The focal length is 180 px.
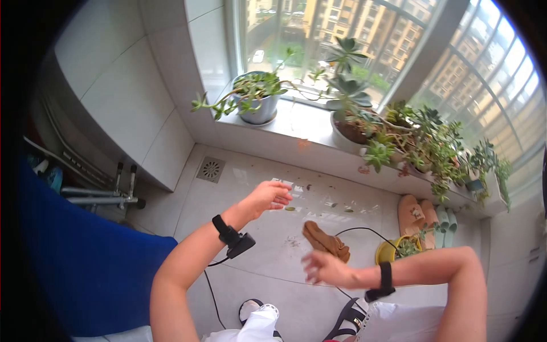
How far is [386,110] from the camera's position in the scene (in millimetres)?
507

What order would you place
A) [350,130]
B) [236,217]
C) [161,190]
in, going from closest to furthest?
[236,217], [350,130], [161,190]

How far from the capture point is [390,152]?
0.368 m

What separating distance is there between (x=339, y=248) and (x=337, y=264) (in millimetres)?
256

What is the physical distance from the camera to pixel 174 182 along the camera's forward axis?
0.621 meters

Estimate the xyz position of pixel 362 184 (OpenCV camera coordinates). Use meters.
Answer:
(0.317, 0.026, 0.706)

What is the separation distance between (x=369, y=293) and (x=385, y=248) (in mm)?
372

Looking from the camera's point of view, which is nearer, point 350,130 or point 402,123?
point 350,130

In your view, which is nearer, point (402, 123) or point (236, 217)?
point (236, 217)

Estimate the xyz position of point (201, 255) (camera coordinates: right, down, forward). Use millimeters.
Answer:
(-168, 148, 285)

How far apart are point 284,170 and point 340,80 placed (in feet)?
1.583

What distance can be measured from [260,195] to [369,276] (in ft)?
0.919

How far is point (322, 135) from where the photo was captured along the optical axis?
608 mm

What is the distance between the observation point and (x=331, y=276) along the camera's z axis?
30.4cm

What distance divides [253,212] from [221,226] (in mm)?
77

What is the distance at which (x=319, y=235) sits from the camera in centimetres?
58.5

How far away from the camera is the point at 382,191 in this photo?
2.345ft

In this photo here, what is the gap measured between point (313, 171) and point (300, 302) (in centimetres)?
49.8

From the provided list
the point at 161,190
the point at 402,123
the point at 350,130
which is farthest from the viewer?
the point at 161,190

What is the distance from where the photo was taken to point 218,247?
311mm

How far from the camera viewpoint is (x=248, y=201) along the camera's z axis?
353 millimetres

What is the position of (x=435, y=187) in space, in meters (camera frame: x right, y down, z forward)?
(0.487, 0.028, 0.432)
